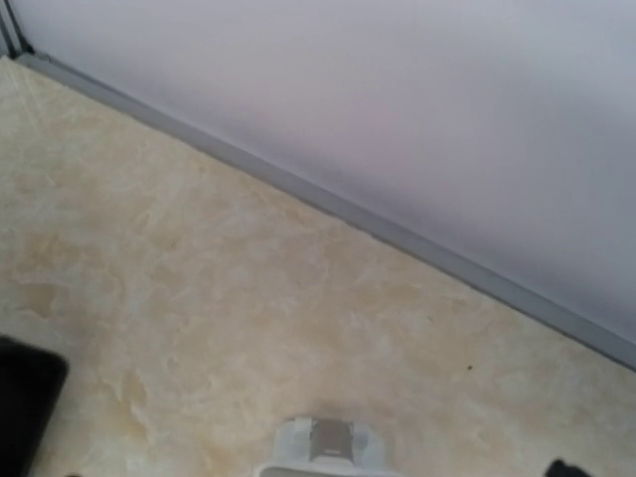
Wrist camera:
Q: what is distance of pixel <289, 384> to the camera
A: 32.4cm.
Q: Am I right that pixel <494, 144> is closer to the camera than pixel <469, 241>, or not?
A: Yes.
Q: Give me the range from the camera to pixel <508, 161>.
A: 32.7cm.
